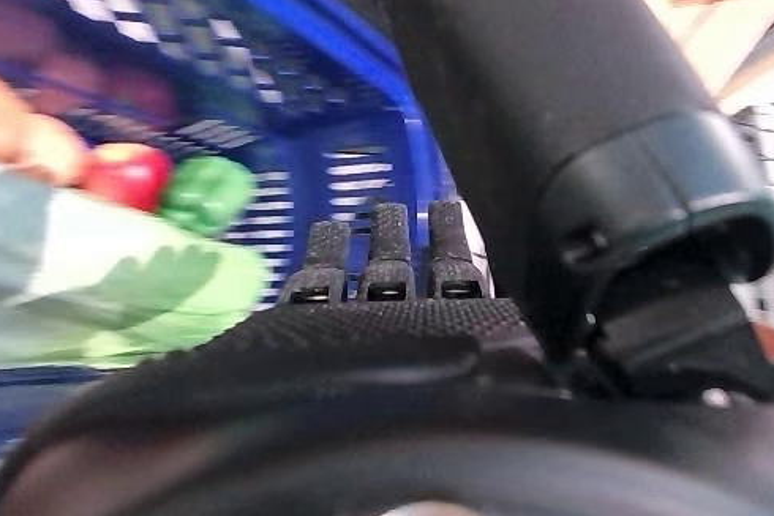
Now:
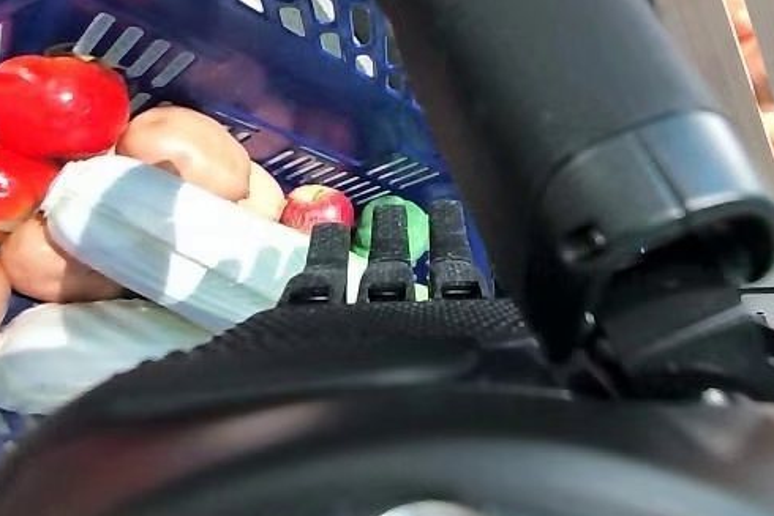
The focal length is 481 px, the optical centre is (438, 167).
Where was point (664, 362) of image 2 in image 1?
on the gripper
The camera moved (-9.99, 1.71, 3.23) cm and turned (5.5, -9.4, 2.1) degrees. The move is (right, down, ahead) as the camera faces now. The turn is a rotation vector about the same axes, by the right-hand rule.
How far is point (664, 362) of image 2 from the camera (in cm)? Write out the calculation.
Match in image 1: it moves with the camera, so can't triangulate
Depth by eye ≈ 5.7 cm
